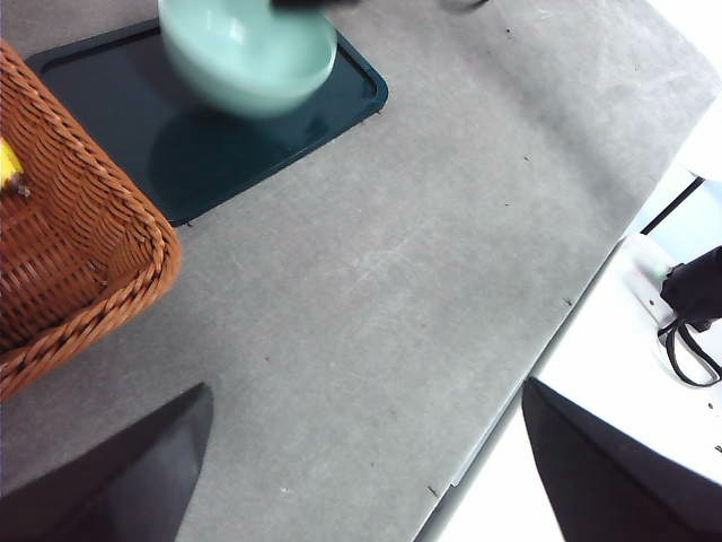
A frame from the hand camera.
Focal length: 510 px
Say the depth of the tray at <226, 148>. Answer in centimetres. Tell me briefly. Around 39.9cm.
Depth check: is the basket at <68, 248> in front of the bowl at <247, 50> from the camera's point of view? Yes
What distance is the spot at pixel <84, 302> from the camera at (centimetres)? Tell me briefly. 30.7cm from the camera.
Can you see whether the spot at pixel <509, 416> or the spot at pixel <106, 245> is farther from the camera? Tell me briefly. The spot at pixel <509, 416>.
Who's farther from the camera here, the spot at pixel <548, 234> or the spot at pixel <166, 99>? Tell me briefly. That would be the spot at pixel <548, 234>.
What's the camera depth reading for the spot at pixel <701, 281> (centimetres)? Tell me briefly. Its depth is about 48.1cm.
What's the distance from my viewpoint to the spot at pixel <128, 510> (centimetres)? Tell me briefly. 8.7cm or so.
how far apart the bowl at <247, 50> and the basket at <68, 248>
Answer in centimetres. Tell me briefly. It's about 21.2cm.
